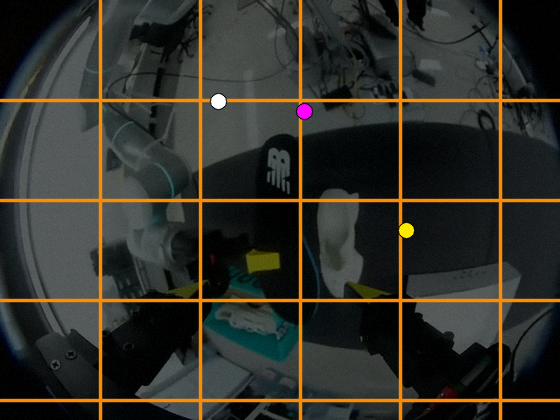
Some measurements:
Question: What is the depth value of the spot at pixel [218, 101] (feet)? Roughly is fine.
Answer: 5

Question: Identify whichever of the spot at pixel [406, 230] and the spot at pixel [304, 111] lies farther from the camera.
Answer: spot at pixel [304, 111]

